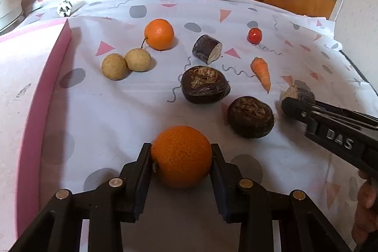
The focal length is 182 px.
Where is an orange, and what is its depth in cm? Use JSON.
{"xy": [181, 156], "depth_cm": 9.4}
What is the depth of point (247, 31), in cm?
33.1
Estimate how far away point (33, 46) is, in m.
0.20
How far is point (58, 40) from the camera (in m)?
0.17
